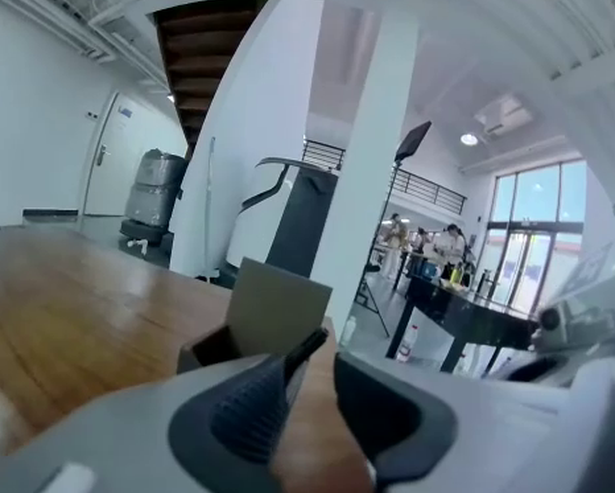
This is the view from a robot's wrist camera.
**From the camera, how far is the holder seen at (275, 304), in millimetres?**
It's 157 millimetres away.

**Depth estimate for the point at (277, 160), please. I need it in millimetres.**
Roughly 1278 millimetres from the viewpoint.

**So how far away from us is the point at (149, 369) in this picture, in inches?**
6.7 inches from the camera.

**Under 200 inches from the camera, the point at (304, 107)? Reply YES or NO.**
YES

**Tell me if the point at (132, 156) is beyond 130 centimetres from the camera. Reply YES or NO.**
YES

